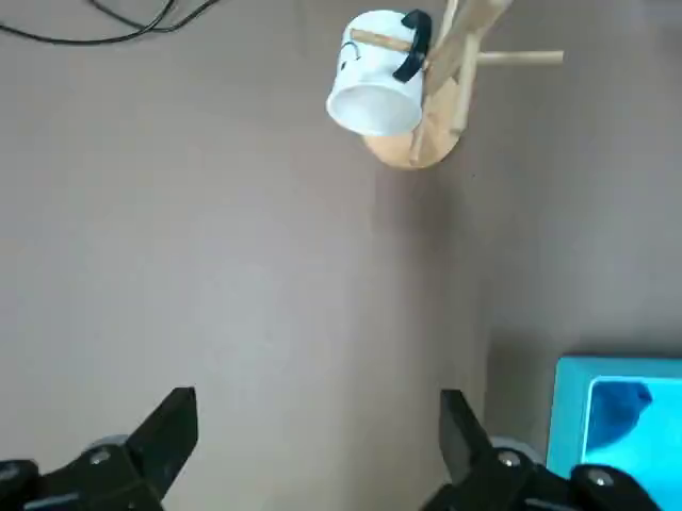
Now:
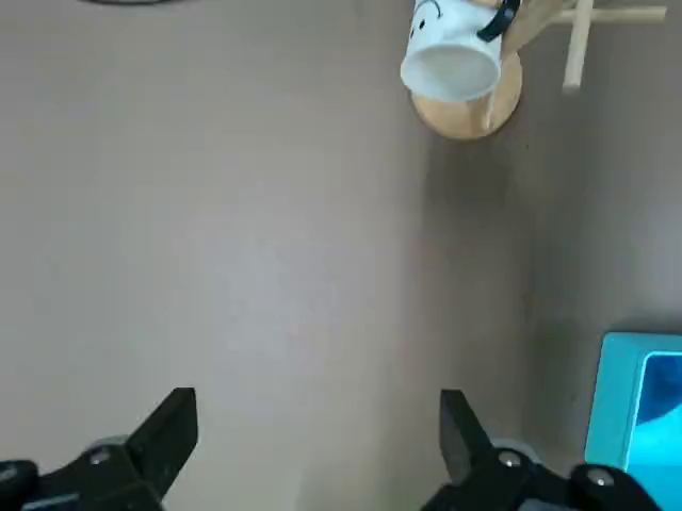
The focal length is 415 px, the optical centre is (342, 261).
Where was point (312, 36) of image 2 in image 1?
[261, 73]
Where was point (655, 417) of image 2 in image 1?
[609, 442]
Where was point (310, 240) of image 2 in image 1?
[263, 269]
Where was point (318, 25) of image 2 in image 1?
[265, 62]
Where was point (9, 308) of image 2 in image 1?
out of view
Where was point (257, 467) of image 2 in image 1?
[214, 502]
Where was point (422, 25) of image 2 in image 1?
[343, 66]
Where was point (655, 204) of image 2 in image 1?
[599, 229]
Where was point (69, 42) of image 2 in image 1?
[22, 80]
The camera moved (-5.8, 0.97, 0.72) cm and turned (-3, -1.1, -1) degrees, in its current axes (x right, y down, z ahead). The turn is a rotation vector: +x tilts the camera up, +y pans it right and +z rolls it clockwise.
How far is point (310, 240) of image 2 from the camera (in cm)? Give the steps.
Match in image 1: (263, 269)
Lens distortion: small
With the camera's turn undone = (263, 269) rotated by (3, 1.1, 1) degrees = (271, 246)
Parallax in x = 271 - 310 = -39 px
Pixels from centre = 271 - 342 = -71 px
Depth = (focal length × move right - pixels from centre × move ahead) / parallax = (415 × (-5.8) - (-71) × 0.72) / (-39) = (-2407 - (-51.12)) / (-39) = -2355.88 / (-39) = 60.4 cm
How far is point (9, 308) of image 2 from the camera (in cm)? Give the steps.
Match in image 1: out of view, so can't triangulate
Estimated depth ≈ 62.9 cm
